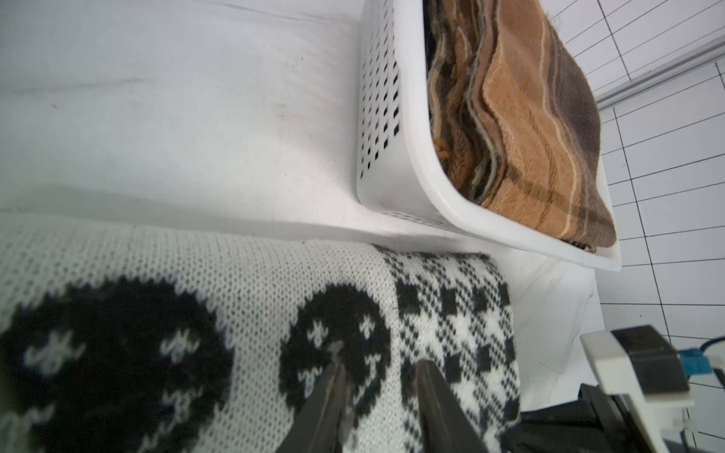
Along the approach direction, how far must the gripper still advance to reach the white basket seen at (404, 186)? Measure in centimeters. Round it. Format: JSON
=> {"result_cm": 8}
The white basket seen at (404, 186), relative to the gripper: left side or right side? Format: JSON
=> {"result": "right"}
